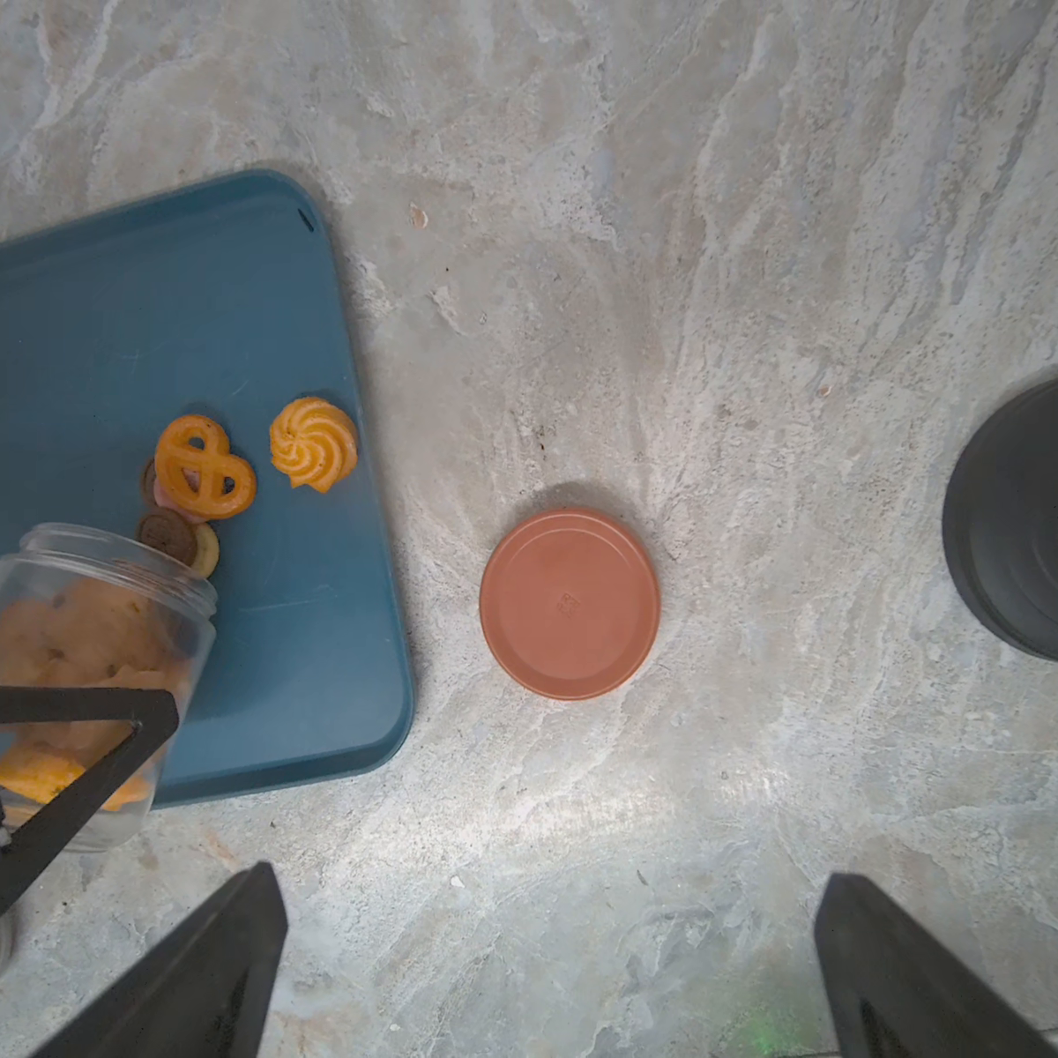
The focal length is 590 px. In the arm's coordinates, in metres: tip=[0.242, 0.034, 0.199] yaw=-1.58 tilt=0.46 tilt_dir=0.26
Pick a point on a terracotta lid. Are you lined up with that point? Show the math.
Terracotta lid: at (569, 603)
Going straight down, the gripper lands at: (600, 673)
Offset right in the image ~ -0.014 m
Offset up in the image ~ 0.029 m
Image right, in the arm's axes = (cos(yaw), sin(yaw)) = (cos(-1.58), sin(-1.58)) = (-0.009, -1.000)
Image up, in the arm's axes = (-sin(yaw), cos(yaw)) = (1.000, -0.009)
Move = offset right * image right + offset up * image up = -0.014 * (-0.009, -1.000) + 0.029 * (1.000, -0.009) = (0.029, 0.014) m
Goal = tip + move = (0.242, 0.034) + (0.029, 0.014) = (0.271, 0.048) m
Distance to move = sqrt(0.029**2 + 0.014**2) = 0.032 m
Lined up (within 0.02 m)? 0.032 >= 0.02, so no
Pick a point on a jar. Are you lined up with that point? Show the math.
Jar: at (94, 613)
Going straight down, the gripper lands at: (600, 673)
Offset right in the image ~ -0.201 m
Offset up in the image ~ 0.027 m
Image right, in the arm's axes = (cos(yaw), sin(yaw)) = (cos(-1.58), sin(-1.58)) = (-0.009, -1.000)
Image up, in the arm's axes = (-sin(yaw), cos(yaw)) = (1.000, -0.009)
Move = offset right * image right + offset up * image up = -0.201 * (-0.009, -1.000) + 0.027 * (1.000, -0.009) = (0.029, 0.201) m
Goal = tip + move = (0.242, 0.034) + (0.029, 0.201) = (0.271, 0.235) m
Distance to move = sqrt(0.029**2 + 0.201**2) = 0.203 m
Lined up (within 0.02 m)? 0.203 >= 0.02, so no
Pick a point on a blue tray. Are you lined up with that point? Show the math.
Blue tray: at (2, 304)
Going straight down, the gripper lands at: (600, 673)
Offset right in the image ~ -0.308 m
Offset up in the image ~ 0.168 m
Image right, in the arm's axes = (cos(yaw), sin(yaw)) = (cos(-1.58), sin(-1.58)) = (-0.009, -1.000)
Image up, in the arm's axes = (-sin(yaw), cos(yaw)) = (1.000, -0.009)
Move = offset right * image right + offset up * image up = -0.308 * (-0.009, -1.000) + 0.168 * (1.000, -0.009) = (0.171, 0.306) m
Goal = tip + move = (0.242, 0.034) + (0.171, 0.306) = (0.413, 0.340) m
Distance to move = sqrt(0.171**2 + 0.306**2) = 0.351 m
Lined up (within 0.02 m)? 0.351 >= 0.02, so no
